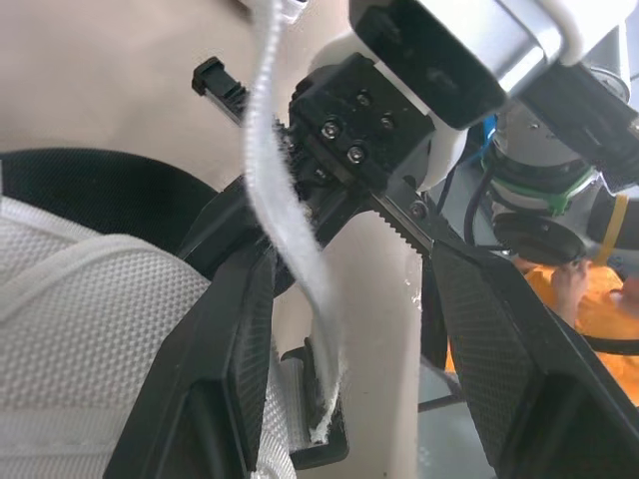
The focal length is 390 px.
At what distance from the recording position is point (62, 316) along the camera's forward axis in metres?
0.075

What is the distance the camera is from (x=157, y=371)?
0.063 metres

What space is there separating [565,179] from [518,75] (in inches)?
6.42

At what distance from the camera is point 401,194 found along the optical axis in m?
0.119

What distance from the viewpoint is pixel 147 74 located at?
0.591ft

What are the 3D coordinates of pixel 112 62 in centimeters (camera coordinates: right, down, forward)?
(-9.0, -7.5, 16.9)

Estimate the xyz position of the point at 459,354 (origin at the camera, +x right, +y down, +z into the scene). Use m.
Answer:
(0.029, 0.025, 0.081)

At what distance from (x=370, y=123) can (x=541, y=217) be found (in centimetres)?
19.4

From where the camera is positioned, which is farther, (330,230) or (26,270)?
(330,230)

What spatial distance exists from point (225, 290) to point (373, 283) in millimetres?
177

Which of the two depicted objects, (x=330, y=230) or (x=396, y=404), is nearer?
(x=330, y=230)

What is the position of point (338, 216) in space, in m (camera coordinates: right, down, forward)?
(0.005, -0.006, 0.122)

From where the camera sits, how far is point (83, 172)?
0.419 feet

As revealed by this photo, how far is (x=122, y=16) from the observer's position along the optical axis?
18.4 centimetres

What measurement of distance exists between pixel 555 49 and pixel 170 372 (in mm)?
102

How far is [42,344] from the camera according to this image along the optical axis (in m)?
0.072

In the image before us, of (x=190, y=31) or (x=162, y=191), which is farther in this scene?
(x=190, y=31)

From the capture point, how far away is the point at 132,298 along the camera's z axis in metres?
0.081

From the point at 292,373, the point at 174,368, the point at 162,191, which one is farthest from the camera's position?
the point at 162,191

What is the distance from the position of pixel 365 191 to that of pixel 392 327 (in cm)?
15.0

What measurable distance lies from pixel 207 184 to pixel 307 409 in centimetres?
11.4

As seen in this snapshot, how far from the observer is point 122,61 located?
0.173 metres

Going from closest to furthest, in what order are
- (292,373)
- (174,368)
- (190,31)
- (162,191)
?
(174,368)
(292,373)
(162,191)
(190,31)
